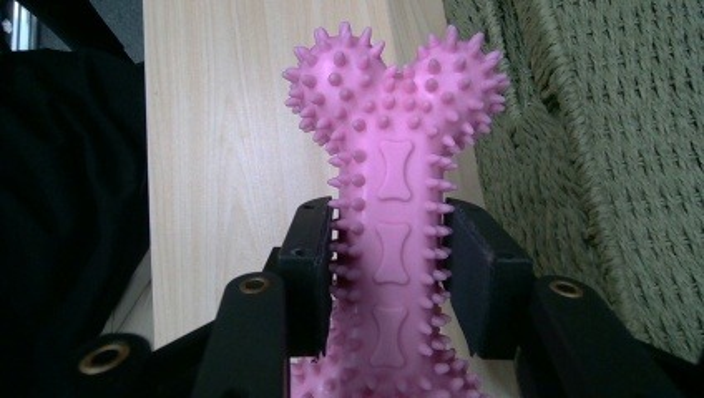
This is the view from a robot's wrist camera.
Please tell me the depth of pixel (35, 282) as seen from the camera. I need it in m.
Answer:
0.306 m
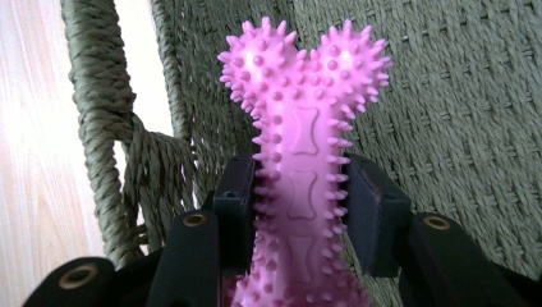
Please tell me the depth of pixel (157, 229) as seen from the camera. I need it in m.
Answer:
0.074 m
